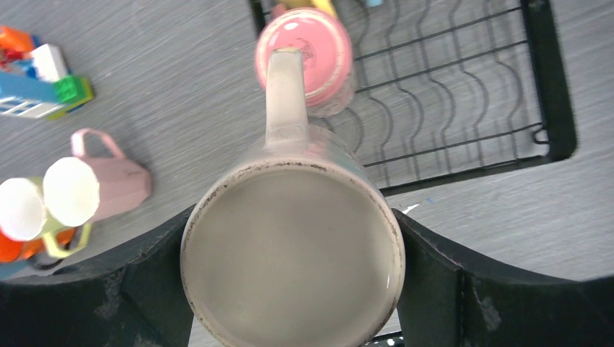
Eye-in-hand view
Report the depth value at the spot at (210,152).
0.452 metres

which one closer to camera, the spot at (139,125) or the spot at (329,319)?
The spot at (329,319)

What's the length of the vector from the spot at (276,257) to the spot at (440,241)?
0.053 metres

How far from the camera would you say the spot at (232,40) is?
0.429 metres

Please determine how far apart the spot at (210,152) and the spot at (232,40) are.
0.159 metres

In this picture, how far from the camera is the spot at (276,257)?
0.101 metres

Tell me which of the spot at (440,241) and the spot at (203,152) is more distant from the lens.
The spot at (203,152)

